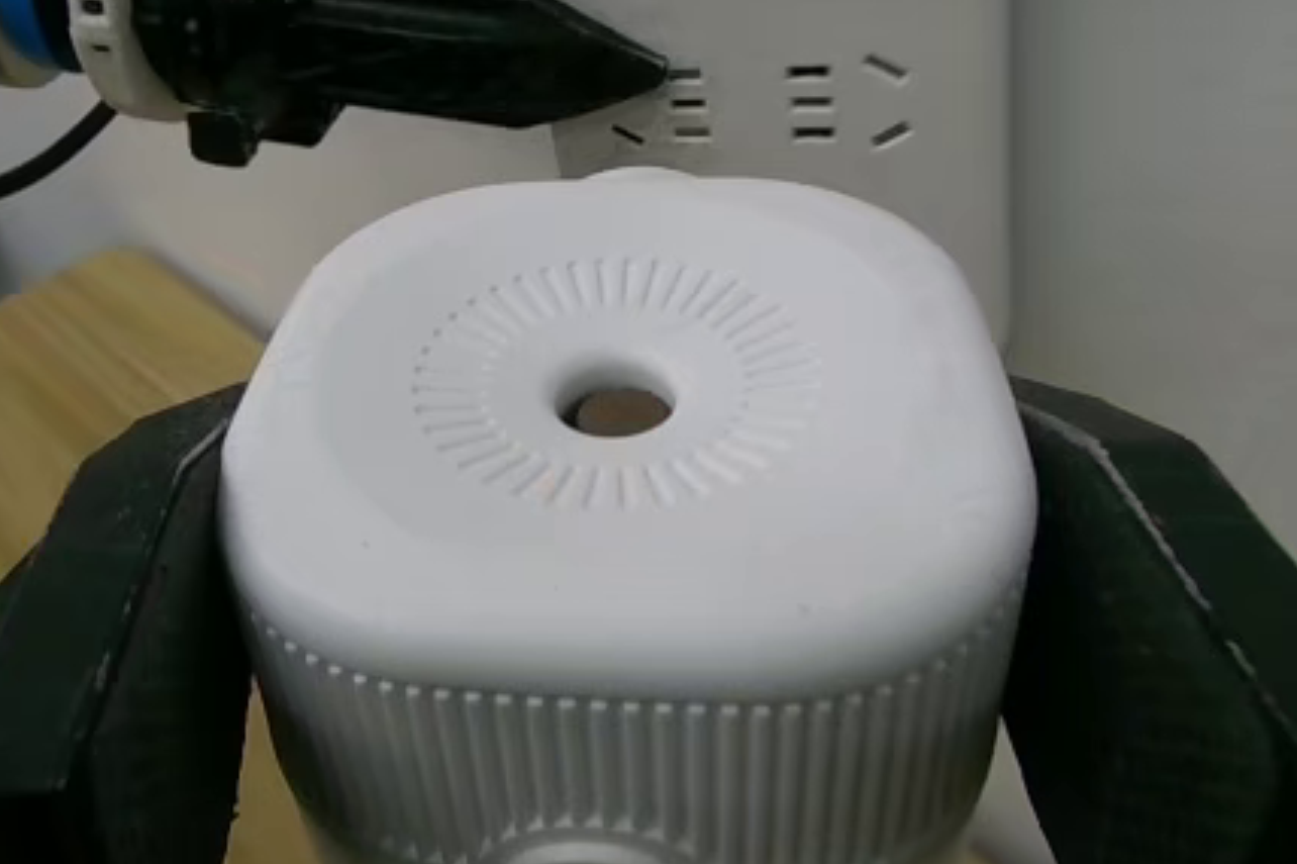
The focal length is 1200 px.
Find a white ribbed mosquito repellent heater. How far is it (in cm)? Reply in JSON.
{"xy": [631, 474], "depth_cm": 7.8}
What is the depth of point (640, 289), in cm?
9.6
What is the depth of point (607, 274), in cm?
9.8
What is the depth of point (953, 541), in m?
0.070
